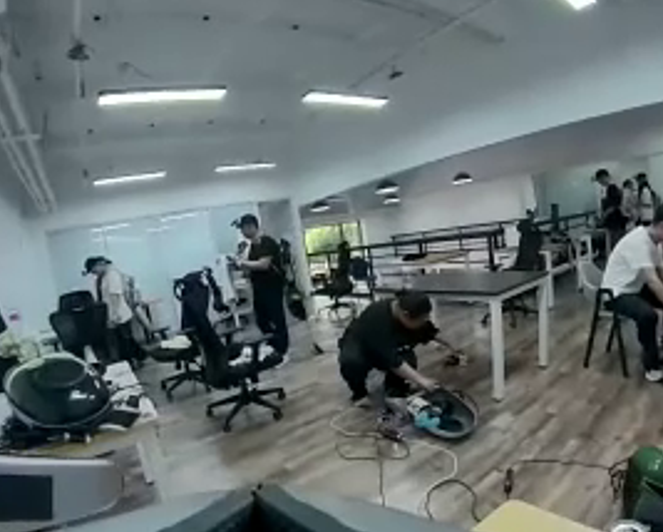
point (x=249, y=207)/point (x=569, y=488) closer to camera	point (x=569, y=488)
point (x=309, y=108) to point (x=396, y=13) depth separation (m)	2.35
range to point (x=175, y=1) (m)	2.81
